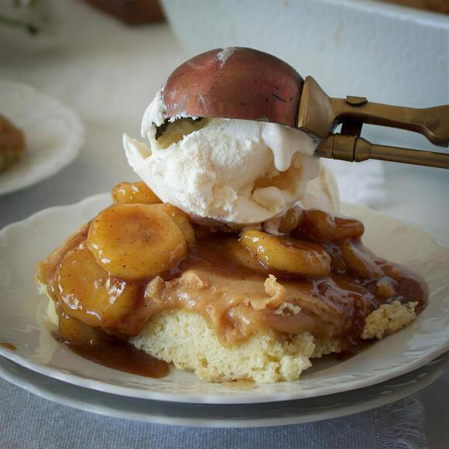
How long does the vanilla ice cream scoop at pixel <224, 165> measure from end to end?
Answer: 7.3 cm
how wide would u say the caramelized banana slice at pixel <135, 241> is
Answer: 3.6 cm
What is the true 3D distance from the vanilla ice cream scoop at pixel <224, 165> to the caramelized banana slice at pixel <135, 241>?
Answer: 4.3 cm
